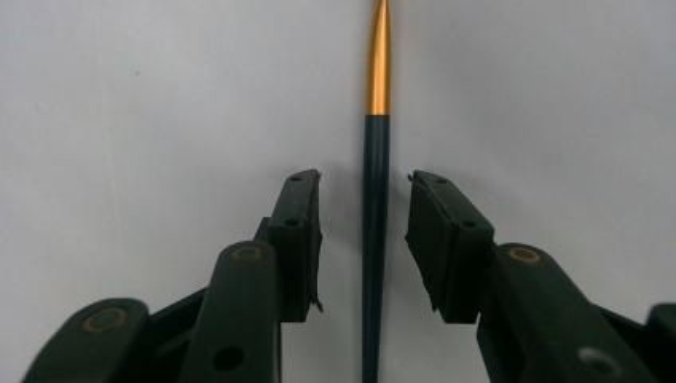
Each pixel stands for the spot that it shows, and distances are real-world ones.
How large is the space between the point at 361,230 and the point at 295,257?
5.4 centimetres

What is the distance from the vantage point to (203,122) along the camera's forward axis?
0.371 ft

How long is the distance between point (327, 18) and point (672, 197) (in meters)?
0.125

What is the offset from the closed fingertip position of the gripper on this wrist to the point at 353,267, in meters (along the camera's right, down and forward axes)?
(-0.003, 0.020, 0.009)

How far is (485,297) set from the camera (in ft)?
0.239

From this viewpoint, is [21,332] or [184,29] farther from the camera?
[21,332]

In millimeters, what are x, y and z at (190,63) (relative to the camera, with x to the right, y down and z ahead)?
(-47, -41, 109)

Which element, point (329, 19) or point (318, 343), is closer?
point (329, 19)

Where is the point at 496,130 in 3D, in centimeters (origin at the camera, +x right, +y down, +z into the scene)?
(5.1, -1.9, 11.0)

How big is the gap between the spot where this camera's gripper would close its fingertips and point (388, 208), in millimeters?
9

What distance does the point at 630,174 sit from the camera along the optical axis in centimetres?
11.1

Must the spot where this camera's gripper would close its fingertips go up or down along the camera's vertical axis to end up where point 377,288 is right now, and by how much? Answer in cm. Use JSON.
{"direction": "down", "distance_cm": 2.6}

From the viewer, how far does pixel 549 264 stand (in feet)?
0.221

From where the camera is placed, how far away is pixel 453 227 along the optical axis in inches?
2.91

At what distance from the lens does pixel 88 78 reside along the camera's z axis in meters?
0.112

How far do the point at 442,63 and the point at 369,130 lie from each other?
1.23 inches

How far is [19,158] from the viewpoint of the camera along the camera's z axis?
0.387 feet

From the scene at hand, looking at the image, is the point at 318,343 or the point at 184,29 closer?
the point at 184,29

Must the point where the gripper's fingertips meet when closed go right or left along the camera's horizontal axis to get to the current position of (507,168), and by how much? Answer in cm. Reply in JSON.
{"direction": "right", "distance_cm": 4.7}

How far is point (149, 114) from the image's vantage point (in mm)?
113

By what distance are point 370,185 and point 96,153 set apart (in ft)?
0.305

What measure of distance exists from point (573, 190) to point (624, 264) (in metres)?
0.033

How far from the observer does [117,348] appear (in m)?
0.044

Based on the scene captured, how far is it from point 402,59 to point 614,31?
63mm

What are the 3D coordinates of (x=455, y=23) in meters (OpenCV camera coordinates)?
(0.036, -0.051, 0.104)
